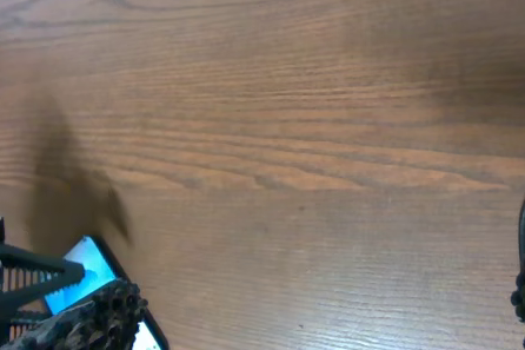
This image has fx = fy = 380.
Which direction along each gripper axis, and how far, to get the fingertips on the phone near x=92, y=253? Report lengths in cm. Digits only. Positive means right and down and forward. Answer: (-22.6, 17.6, 24.1)
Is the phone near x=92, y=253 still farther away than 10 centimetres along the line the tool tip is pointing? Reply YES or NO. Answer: YES.
